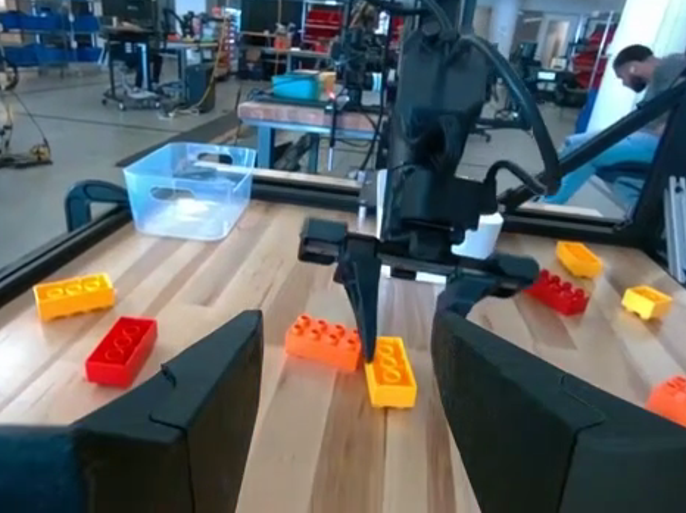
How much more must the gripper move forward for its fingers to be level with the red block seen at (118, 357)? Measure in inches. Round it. 8 inches
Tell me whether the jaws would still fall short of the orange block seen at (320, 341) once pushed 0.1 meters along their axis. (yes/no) yes
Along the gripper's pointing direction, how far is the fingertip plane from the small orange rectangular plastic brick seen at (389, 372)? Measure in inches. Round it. 9 inches
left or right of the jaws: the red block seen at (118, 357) left
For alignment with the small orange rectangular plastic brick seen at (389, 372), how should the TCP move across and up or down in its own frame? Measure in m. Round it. right by 0.05 meters and down by 0.16 meters
